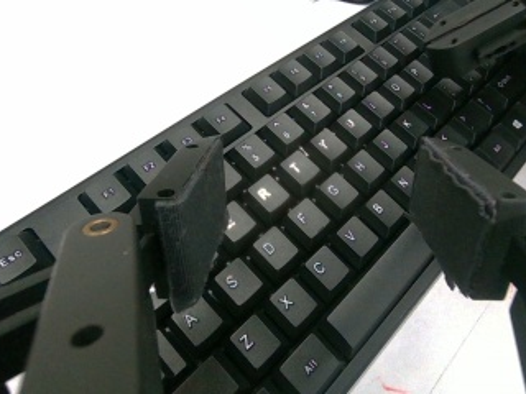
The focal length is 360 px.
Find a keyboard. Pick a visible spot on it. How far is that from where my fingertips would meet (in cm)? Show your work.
Where the fingertips would meet: pixel (311, 181), depth: about 10.8 cm
Keyboard: pixel (326, 268), depth: about 13.8 cm
Ahead = object depth - fingertip depth = 13.8 - 10.8 = 3.0 cm
Right of the fingertips: about 0.7 cm
Down from the fingertips: about 3.2 cm
Straight-line distance = sqrt(ahead^2 + right^2 + down^2) = sqrt(3.0^2 + 0.7^2 + 3.2^2) = 4.4 cm
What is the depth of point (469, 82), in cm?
19.7
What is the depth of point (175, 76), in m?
0.197
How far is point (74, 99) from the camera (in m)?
0.180
